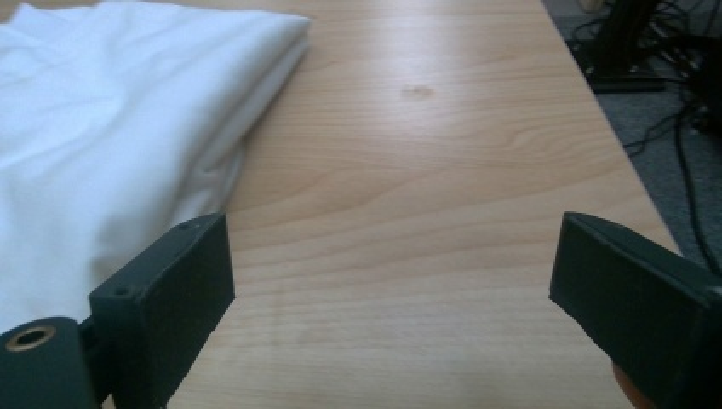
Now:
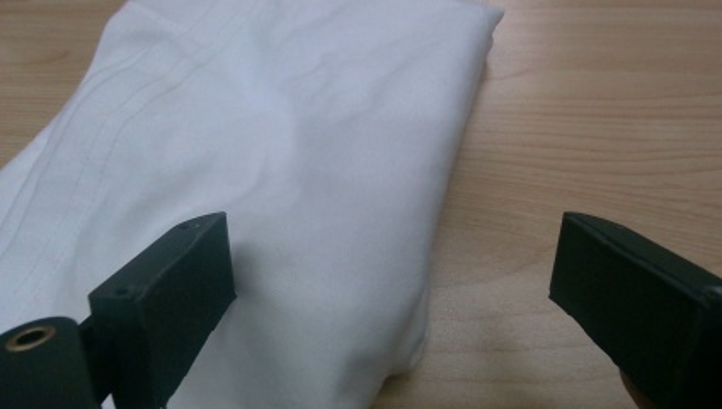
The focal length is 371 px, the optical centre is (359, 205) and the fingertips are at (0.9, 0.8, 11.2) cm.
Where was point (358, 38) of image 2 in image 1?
[181, 42]
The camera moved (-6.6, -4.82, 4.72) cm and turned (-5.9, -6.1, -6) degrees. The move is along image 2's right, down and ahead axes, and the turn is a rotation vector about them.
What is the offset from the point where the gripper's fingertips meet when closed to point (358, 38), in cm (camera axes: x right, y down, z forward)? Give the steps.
In image 1: (181, 42)
Lens distortion: small
Corrected for the turn = (181, 42) rotated by (5.9, 6.1, 6) degrees = (239, -14)
Shift in x = 239 - 358 = -119 px
Pixels from centre = 239 - 359 = -120 px
Depth = (focal length × move right - pixels from centre × move ahead) / shift = (371 × (-6.6) - (-120) × 4.72) / (-119) = (-2448.6 - (-566.4)) / (-119) = -1882.2 / (-119) = 15.8 cm
Right of the camera = (x - centre x) × depth / focal length = (358 - 359) × 15.8 / 371 = 0.0 cm
Down from the camera = (y - centre y) × depth / focal length = (38 - 205) × 15.8 / 371 = -7.1 cm
Offset = (right, down, depth) - fingertips = (0.0, -7.1, 15.8) - (0.9, 0.8, 11.2) = (-0.9, -7.9, 4.6) cm
Is that point where the fingertips would close? no
